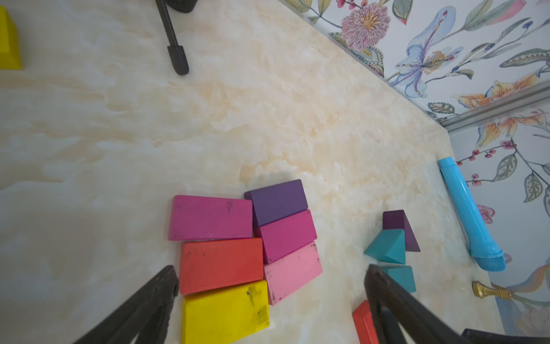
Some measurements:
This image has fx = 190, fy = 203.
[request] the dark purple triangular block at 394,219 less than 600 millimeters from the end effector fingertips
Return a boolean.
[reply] true
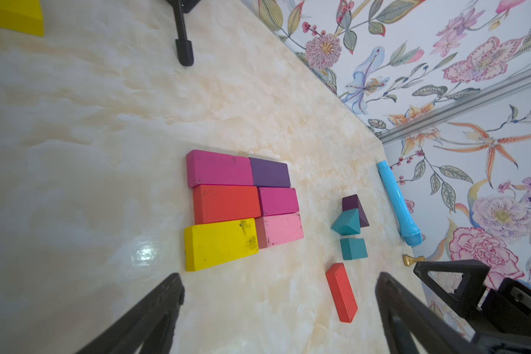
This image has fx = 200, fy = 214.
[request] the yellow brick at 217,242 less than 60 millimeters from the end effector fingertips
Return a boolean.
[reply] false
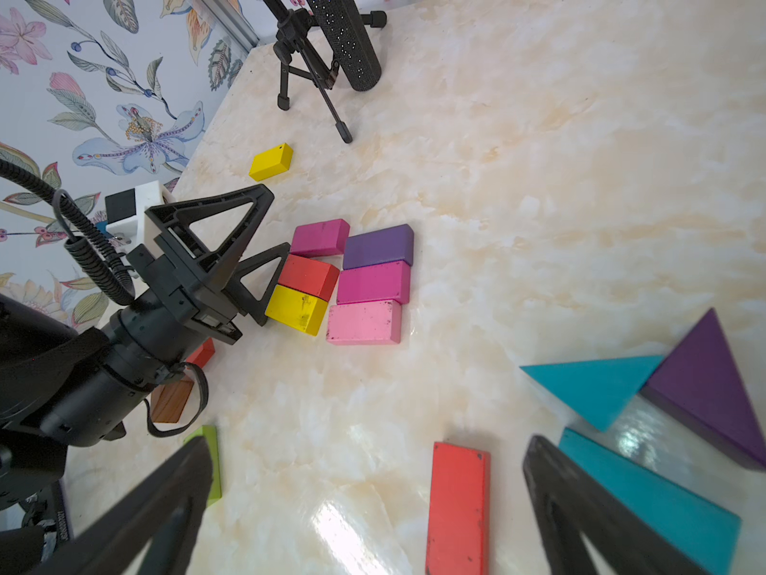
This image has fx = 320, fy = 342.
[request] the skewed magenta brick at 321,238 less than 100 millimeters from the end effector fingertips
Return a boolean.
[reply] false
